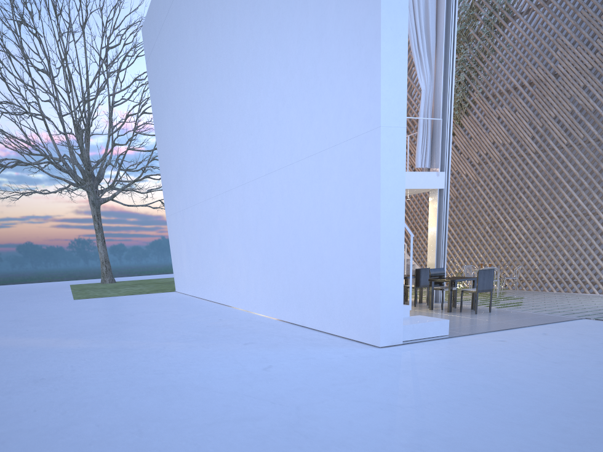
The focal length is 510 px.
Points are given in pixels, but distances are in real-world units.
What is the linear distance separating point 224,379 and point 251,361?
47 cm

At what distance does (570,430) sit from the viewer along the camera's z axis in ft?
5.87

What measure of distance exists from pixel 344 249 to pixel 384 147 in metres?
0.77

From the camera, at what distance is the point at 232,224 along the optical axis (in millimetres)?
6654

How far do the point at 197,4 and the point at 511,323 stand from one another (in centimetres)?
522

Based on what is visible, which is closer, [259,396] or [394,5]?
[259,396]

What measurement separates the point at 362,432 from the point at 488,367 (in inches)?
50.7

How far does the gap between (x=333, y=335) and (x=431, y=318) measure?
31.8 inches

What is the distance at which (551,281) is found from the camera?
6.90m

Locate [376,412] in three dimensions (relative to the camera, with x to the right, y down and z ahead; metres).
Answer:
(0.34, 0.77, 2.12)

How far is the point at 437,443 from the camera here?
1.72 m

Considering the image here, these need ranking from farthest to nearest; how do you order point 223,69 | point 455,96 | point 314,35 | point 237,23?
point 455,96
point 223,69
point 237,23
point 314,35

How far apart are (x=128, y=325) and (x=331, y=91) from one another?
3.14 m

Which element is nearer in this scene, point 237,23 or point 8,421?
point 8,421

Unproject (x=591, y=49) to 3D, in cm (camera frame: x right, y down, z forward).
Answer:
(321, -180, 681)

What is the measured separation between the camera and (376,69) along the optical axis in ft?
12.1

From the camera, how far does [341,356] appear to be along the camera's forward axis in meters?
3.35

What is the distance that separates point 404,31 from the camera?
3.72 metres

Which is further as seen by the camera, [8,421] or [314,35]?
[314,35]

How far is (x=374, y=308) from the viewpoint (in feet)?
12.0

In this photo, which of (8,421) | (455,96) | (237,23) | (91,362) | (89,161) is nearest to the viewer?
(8,421)

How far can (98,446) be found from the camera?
185 cm

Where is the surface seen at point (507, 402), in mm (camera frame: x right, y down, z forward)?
(932, 743, 2174)
